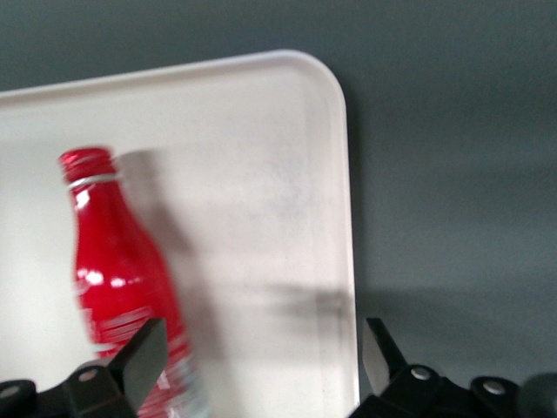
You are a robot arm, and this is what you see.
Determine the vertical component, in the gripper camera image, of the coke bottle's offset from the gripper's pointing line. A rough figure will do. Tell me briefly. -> Go 1 centimetre up.
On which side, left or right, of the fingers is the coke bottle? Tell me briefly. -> I'm going with left.
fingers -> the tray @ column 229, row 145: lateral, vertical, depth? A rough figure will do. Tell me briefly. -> Approximately 2 centimetres left, 9 centimetres up and 6 centimetres forward.
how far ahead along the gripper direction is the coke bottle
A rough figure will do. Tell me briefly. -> Roughly 3 centimetres.
